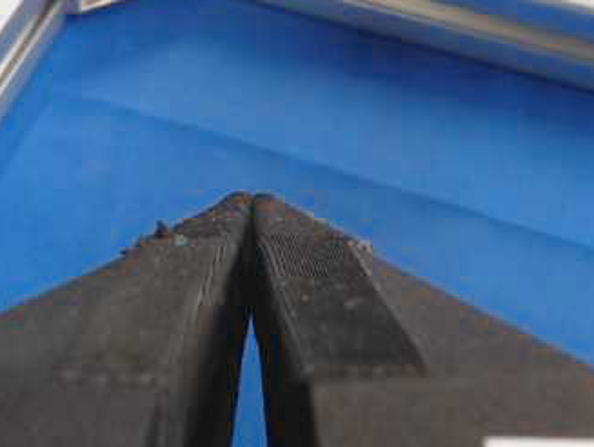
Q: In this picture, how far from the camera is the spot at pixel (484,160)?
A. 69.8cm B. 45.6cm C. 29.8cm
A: C
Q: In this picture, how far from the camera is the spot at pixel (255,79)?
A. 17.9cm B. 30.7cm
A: B
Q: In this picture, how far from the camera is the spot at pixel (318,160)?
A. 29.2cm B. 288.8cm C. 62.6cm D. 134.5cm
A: A
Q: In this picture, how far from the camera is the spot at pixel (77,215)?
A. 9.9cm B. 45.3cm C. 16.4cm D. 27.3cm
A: D
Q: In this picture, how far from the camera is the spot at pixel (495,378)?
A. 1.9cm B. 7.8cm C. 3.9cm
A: B
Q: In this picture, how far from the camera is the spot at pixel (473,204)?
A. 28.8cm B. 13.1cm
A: A
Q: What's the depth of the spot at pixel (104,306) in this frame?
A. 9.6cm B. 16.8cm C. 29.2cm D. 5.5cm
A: A
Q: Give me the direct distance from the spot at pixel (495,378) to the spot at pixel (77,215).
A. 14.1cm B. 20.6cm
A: B
